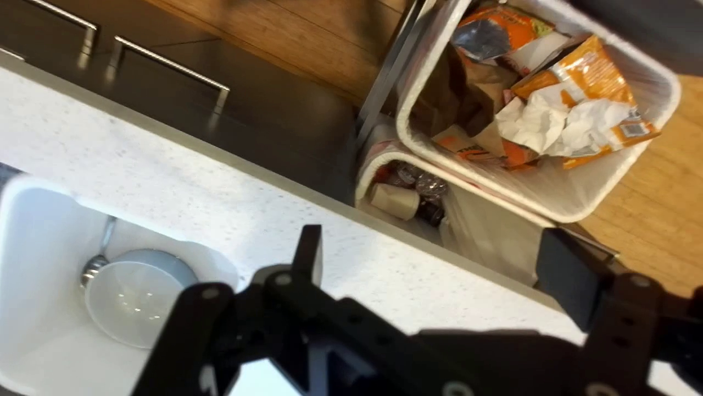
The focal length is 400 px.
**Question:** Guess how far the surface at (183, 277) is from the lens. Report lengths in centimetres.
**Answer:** 68.4 cm from the camera.

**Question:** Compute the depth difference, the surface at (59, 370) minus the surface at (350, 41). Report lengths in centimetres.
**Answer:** My estimate is -62.6 cm.

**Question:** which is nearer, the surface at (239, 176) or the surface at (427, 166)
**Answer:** The surface at (239, 176) is in front.

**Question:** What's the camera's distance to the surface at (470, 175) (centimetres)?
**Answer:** Estimated at 65.0 cm.

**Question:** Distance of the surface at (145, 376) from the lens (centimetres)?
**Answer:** Roughly 8.0 cm from the viewpoint.

